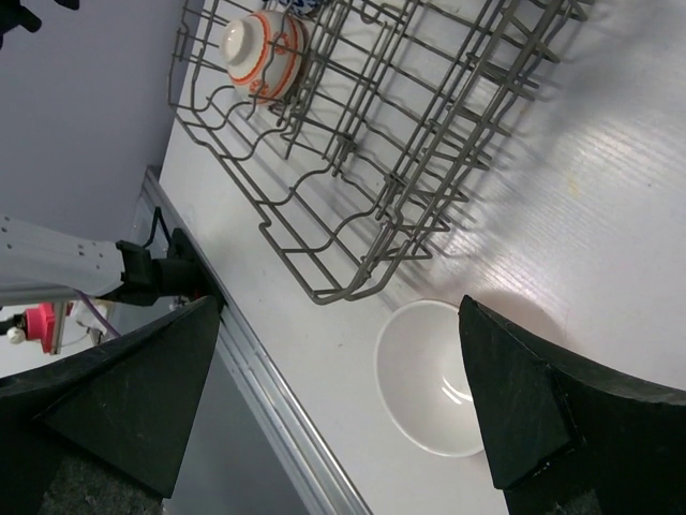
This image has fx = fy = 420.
How big is the sideways gap from the hand to the white bowl seen at x=422, y=383, and which way (millimetres)?
Answer: right: 67 mm
If the end effector travels 200 mm straight along where it's pointed, does it stop short of the dish rack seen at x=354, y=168? Return a boolean.
Answer: true
What's the remaining forward stroke to the white bowl seen at x=422, y=383 (millimetres)?
Answer: roughly 69 mm
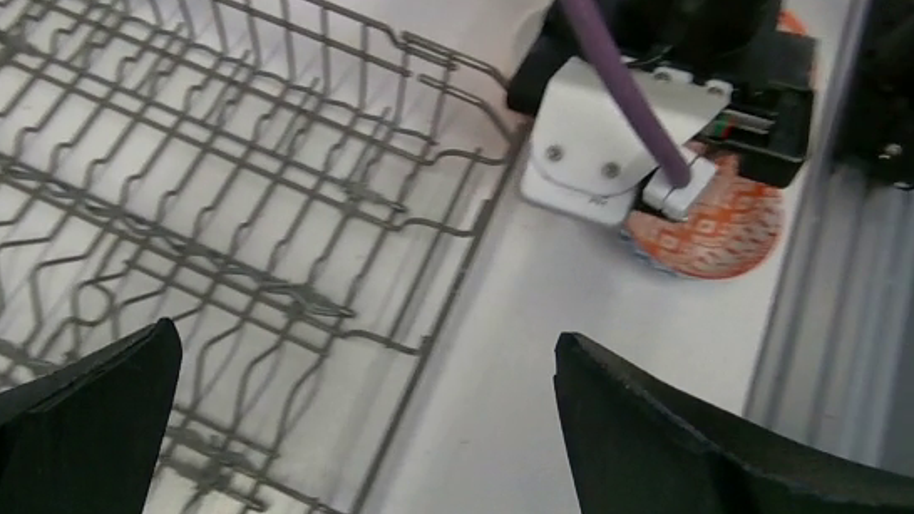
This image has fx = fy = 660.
How big is the sideways gap from the hand to the dish rack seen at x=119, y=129, and which way (millimetres)?
Answer: left: 198 mm
If the end effector travels 180 mm straight along where it's pointed, does it stop short of the dish rack? Return a boolean.
Answer: true
